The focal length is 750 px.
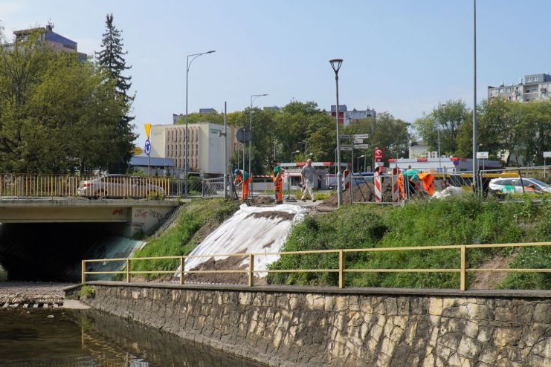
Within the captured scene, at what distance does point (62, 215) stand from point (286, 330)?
63.2 ft

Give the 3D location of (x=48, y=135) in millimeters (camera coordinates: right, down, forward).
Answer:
(-13134, -2791, 42711)

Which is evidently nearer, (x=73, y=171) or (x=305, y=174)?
(x=305, y=174)

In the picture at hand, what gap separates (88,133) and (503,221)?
31.7m

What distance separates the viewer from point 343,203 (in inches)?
1047

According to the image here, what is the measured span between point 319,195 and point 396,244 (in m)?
17.2

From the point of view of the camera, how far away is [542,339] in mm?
11159

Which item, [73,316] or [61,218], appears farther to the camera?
[61,218]

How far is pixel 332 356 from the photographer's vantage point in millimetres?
15236

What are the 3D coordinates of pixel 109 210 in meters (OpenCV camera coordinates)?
(-7.73, 1.26, 34.55)

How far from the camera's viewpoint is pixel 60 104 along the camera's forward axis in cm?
4328

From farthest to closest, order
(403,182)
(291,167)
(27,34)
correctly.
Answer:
1. (291,167)
2. (27,34)
3. (403,182)

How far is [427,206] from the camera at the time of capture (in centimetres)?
1888

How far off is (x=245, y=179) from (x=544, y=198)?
1776 centimetres

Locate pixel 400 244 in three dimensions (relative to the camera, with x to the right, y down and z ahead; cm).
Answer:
(294, 144, 1808)

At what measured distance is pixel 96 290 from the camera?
88.2ft

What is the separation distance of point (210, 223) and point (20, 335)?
10.0 meters

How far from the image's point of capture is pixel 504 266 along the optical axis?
48.3 feet

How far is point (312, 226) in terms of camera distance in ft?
70.0

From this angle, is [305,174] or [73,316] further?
[305,174]

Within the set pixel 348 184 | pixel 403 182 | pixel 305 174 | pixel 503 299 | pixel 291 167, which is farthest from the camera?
pixel 291 167

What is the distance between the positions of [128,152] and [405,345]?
169 ft

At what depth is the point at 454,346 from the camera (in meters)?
12.5
